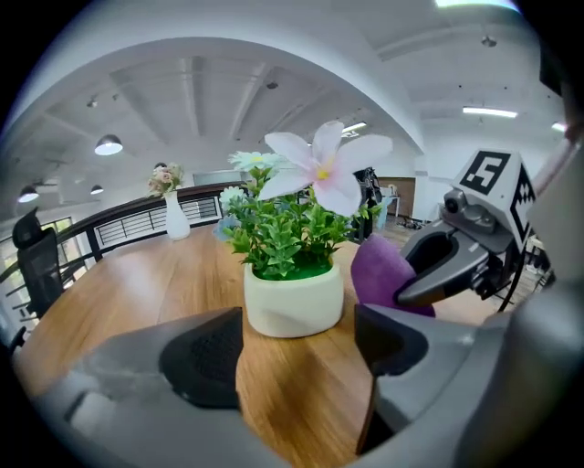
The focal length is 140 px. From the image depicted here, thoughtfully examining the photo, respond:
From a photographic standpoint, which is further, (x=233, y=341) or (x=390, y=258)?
(x=390, y=258)

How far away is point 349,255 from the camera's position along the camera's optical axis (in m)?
0.317

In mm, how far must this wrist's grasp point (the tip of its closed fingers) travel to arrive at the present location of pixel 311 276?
25

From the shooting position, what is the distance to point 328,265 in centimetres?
14.4

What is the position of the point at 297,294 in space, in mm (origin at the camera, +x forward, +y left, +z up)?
(121, -2, -54)

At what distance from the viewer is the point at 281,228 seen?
0.404 ft

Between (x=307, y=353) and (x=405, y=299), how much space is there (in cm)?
11.5

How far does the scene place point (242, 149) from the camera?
4535mm

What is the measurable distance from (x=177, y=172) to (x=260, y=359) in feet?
2.127

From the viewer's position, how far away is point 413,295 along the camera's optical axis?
0.335ft

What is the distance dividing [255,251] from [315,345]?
122 millimetres

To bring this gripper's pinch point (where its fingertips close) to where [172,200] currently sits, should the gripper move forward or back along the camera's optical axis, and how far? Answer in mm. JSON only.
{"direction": "forward", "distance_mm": 328}

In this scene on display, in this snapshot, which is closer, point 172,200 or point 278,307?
point 278,307

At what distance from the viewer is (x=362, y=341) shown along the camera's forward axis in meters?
0.071

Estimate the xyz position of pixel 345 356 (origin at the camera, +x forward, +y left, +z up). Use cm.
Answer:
(11.2, -5.2, -12.6)

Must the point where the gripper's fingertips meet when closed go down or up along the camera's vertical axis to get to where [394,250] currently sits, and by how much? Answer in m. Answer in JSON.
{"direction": "up", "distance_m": 0.039}

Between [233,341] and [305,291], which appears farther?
[305,291]

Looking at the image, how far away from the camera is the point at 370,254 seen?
0.131 m

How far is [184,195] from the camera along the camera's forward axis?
64.1cm

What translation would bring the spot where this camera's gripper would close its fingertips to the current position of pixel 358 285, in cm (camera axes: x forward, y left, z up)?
(2.8, -6.1, 0.0)

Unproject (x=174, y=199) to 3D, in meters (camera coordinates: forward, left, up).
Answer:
(0.449, 0.494, 0.151)

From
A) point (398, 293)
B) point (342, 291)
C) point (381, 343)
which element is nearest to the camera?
point (381, 343)

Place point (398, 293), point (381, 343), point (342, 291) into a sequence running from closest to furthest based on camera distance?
point (381, 343)
point (398, 293)
point (342, 291)

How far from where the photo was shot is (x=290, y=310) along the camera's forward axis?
0.408ft

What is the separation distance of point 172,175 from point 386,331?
2.246 ft

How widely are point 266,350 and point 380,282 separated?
141 mm

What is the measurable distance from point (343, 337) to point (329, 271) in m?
0.084
